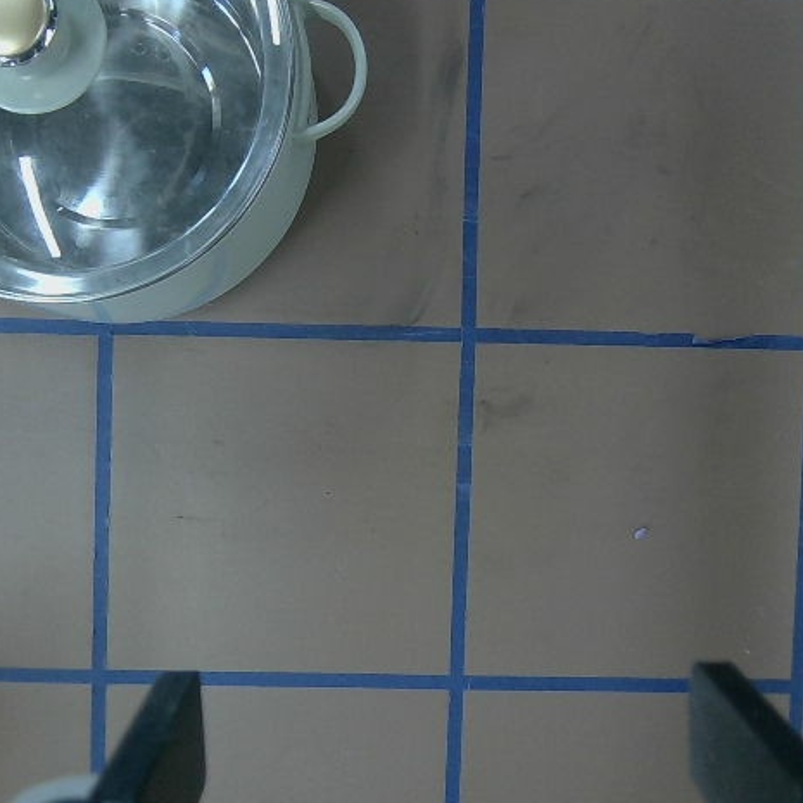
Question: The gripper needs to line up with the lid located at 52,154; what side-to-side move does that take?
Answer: Left: 205 mm

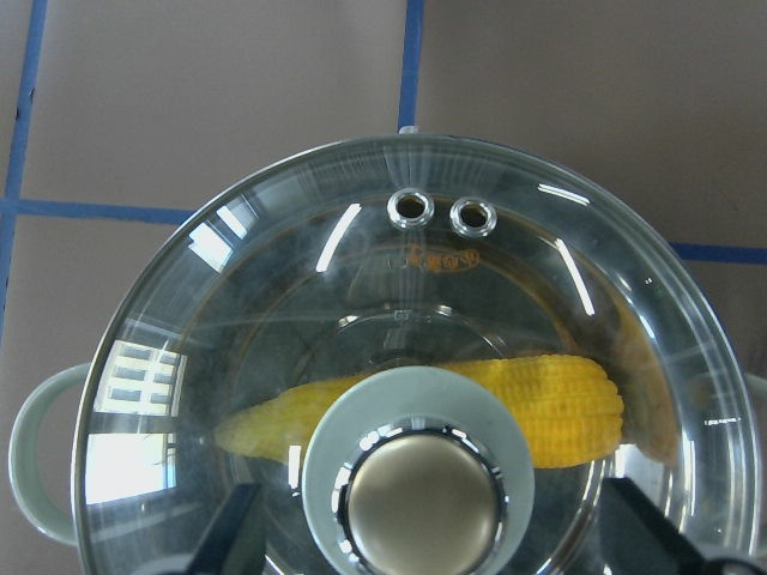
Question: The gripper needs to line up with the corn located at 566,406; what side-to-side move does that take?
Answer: Right: 64 mm

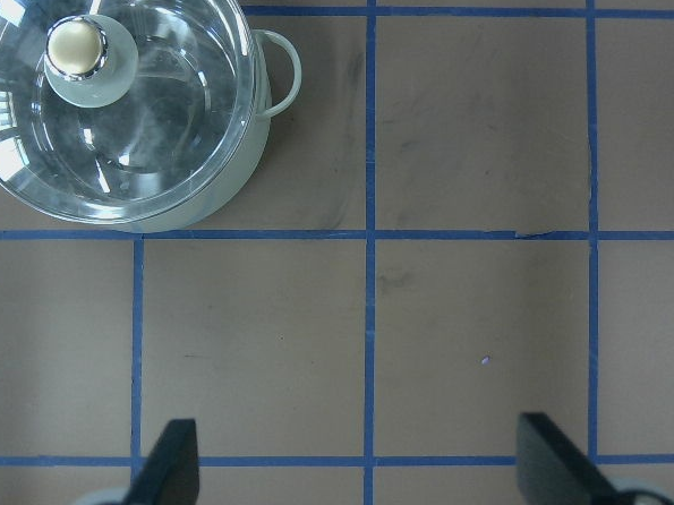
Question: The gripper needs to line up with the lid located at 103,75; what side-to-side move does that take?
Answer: Left: 161 mm

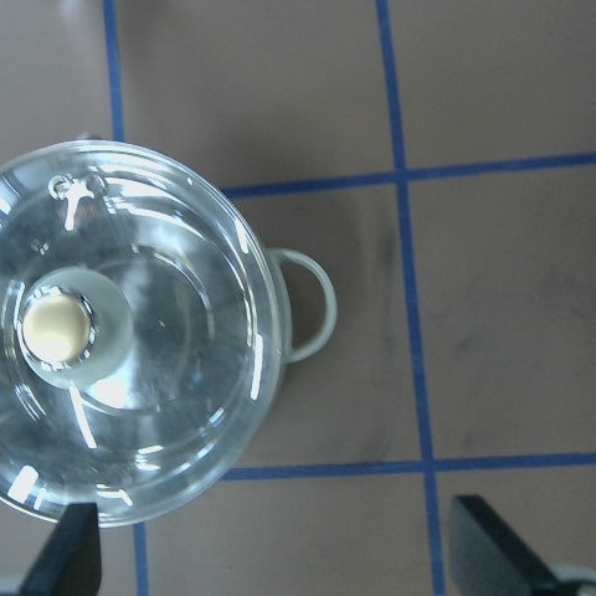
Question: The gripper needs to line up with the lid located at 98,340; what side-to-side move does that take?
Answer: Left: 87 mm

